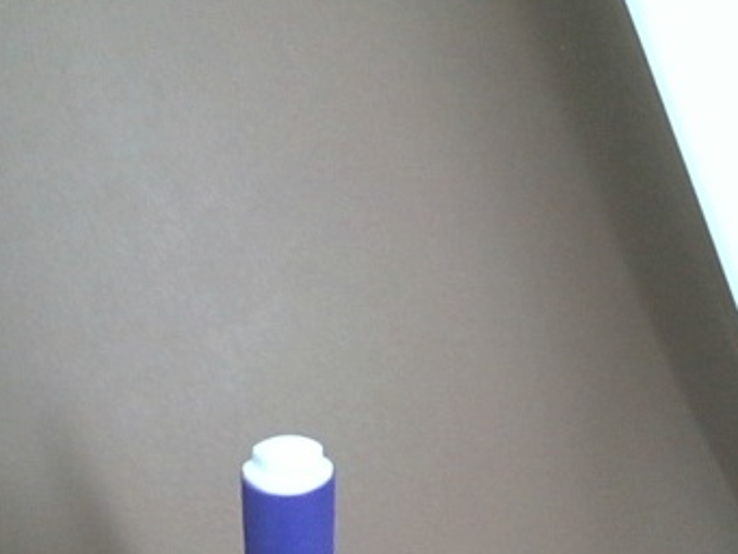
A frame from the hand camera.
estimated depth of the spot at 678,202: 46.9 cm
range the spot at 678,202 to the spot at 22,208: 33.6 cm
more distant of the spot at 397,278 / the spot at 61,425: the spot at 397,278
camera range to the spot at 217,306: 38.4 cm
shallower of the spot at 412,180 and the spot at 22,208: the spot at 22,208
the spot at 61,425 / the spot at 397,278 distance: 17.0 cm
